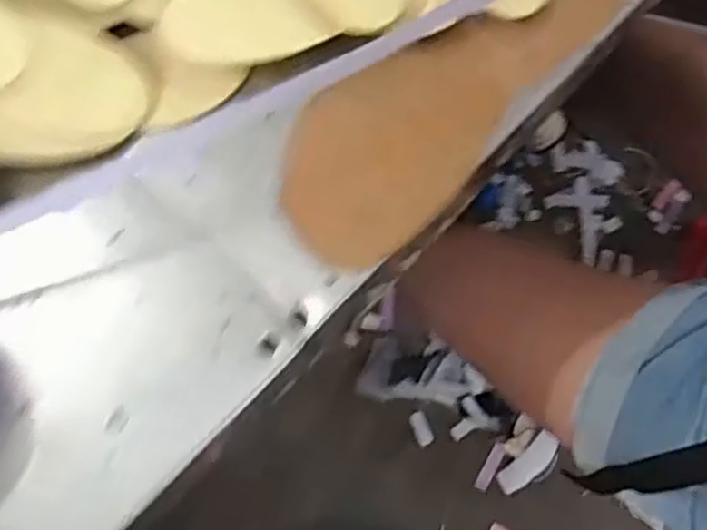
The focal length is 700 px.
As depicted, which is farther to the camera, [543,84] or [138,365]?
[138,365]

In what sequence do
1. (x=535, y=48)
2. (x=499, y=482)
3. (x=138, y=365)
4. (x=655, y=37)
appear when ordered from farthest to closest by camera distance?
(x=499, y=482)
(x=655, y=37)
(x=138, y=365)
(x=535, y=48)

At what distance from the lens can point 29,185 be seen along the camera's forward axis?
482mm

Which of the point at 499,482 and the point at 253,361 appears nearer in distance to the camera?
the point at 253,361

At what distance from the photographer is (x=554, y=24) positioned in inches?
15.49

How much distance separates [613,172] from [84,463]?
87.4 centimetres

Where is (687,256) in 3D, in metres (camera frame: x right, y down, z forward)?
(0.500, -0.008, 0.978)

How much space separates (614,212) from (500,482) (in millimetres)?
447

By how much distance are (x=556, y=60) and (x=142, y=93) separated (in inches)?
10.03

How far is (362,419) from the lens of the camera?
43.81 inches

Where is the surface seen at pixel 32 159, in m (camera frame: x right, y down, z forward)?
(-0.183, -0.066, 0.469)

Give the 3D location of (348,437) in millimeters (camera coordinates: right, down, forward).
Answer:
(3, 254, 1110)

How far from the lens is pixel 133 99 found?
46.4 centimetres

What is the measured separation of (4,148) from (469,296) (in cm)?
33.1

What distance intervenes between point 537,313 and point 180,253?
28.1 cm

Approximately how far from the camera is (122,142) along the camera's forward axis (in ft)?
1.549

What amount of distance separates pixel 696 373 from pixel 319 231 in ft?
0.924

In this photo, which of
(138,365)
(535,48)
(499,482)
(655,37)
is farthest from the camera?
(499,482)

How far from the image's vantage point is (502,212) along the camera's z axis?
1.112 m

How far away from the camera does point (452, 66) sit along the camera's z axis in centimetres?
41.2

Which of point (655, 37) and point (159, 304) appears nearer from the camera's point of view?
point (159, 304)

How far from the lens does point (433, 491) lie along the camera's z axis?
1.086 meters

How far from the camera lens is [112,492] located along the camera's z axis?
431 mm
